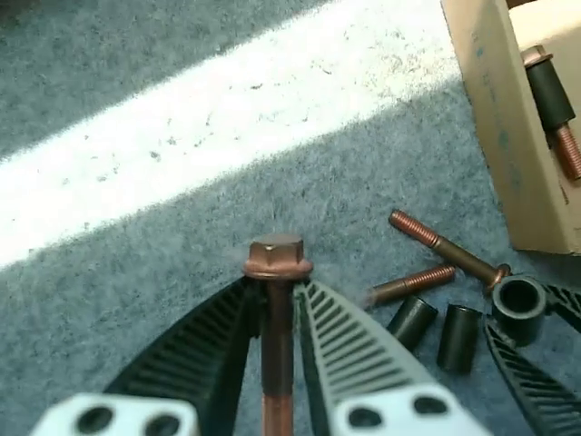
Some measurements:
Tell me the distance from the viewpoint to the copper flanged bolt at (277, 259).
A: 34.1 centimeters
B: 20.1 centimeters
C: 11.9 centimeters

C

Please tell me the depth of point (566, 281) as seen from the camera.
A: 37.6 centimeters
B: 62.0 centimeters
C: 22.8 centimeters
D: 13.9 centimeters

C

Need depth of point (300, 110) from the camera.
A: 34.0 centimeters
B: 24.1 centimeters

B

